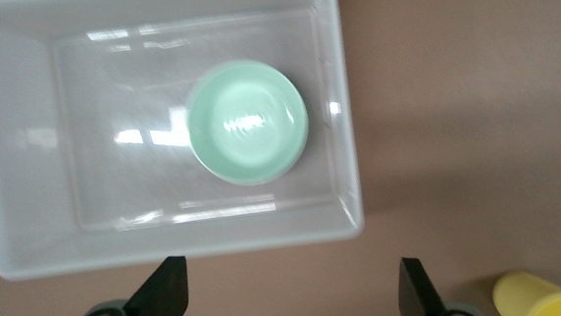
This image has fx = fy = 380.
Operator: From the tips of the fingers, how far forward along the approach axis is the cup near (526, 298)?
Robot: 196 millimetres
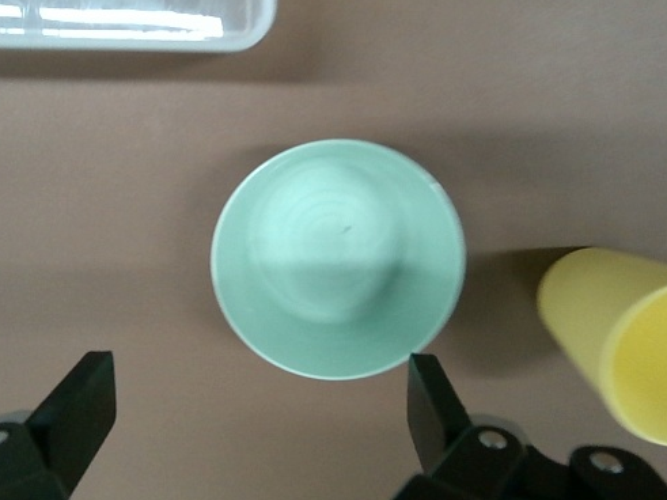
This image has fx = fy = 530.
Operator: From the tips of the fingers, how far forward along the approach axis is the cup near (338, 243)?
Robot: 134 millimetres
